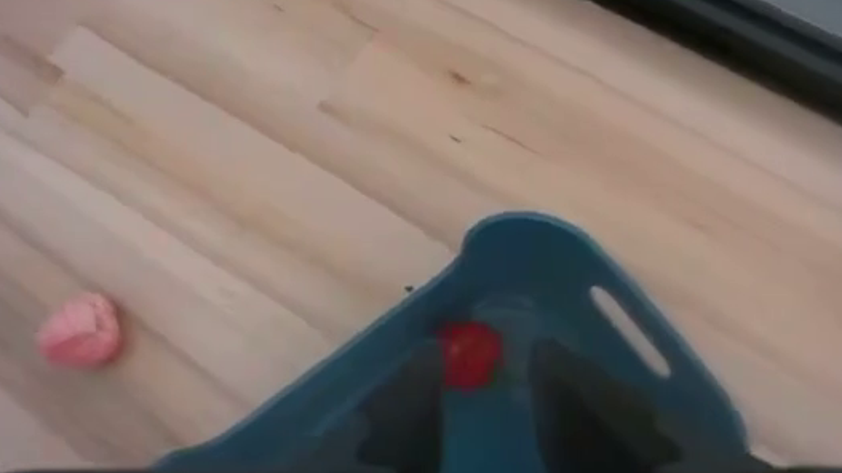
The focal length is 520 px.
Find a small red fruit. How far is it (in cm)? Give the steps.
Pixel: (470, 355)
Opposite edges: (470, 321), (470, 390)
Size in the image = 390 - 321 = 69 px
Physical size ≈ 2.4 cm
Depth = focal length * physical size / size in the image = 520 * 2.4 / 69 = 18.1 cm
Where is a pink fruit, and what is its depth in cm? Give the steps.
Pixel: (80, 328)
Opposite edges: (80, 294), (80, 368)
Size in the image = 368 - 294 = 74 px
Physical size ≈ 3.0 cm
Depth = focal length * physical size / size in the image = 520 * 3.0 / 74 = 21.1 cm
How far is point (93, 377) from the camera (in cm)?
20.3
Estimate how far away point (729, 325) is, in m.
0.20
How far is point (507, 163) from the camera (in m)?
0.22
